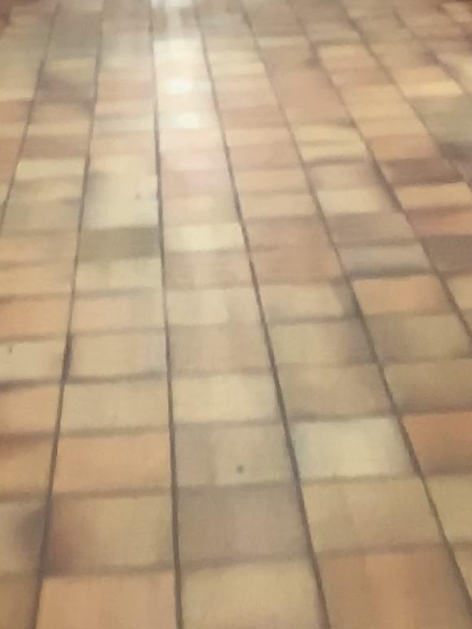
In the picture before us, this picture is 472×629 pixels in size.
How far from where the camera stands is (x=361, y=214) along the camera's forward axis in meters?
4.00

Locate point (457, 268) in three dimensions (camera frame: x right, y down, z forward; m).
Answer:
(0.61, -0.13, 3.58)

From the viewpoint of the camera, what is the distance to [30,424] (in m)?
2.83

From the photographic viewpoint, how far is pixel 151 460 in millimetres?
2675

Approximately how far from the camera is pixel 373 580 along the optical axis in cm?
227

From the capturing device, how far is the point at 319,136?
15.4ft

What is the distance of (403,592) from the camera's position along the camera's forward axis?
2234 mm

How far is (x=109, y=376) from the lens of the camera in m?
3.03

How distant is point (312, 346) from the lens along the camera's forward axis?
3.15 m

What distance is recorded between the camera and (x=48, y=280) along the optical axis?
3.59 metres
